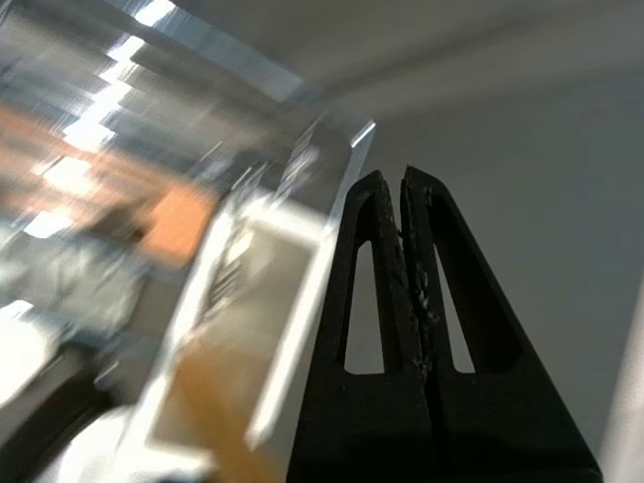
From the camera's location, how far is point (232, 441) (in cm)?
33.1

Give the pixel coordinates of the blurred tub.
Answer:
(246, 284)

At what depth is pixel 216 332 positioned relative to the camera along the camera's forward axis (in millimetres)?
337

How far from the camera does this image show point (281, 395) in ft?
1.126

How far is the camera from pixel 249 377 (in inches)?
13.53

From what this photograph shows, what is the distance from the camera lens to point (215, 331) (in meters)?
0.337

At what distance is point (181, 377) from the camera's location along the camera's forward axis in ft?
1.059

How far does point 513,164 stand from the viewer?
0.308 meters
